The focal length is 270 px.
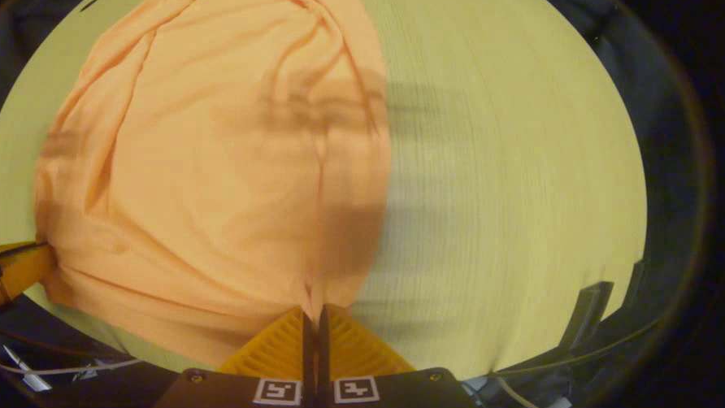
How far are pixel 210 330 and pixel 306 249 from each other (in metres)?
0.093

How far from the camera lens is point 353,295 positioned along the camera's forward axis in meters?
0.139

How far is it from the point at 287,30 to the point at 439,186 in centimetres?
16.3

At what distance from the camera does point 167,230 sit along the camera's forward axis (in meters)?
0.124

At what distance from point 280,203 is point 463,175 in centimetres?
11.1

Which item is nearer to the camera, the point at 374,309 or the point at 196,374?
the point at 196,374

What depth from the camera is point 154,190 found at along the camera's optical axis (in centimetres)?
12.4

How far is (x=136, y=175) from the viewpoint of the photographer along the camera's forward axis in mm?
122

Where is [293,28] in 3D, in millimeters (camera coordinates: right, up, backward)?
(-44, 147, -146)

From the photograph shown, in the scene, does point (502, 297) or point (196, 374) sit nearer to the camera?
point (196, 374)

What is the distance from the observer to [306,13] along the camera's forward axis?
0.150 m

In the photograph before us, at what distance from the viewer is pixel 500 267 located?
15.0 cm

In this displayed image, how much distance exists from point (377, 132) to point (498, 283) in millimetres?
134

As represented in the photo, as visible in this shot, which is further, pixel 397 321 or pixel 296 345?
pixel 397 321

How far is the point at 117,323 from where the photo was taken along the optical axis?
116 millimetres

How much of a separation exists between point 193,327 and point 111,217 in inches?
4.13

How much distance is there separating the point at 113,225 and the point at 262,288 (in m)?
0.120

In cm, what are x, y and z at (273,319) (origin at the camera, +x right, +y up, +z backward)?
(-4.9, -7.8, -13.2)

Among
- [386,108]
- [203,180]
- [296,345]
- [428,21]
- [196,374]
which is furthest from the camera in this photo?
[428,21]

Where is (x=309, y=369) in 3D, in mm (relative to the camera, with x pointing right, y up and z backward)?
(-17, -73, -80)

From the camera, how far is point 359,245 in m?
0.141

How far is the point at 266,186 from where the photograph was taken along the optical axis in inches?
5.31

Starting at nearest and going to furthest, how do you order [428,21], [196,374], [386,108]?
[196,374], [386,108], [428,21]
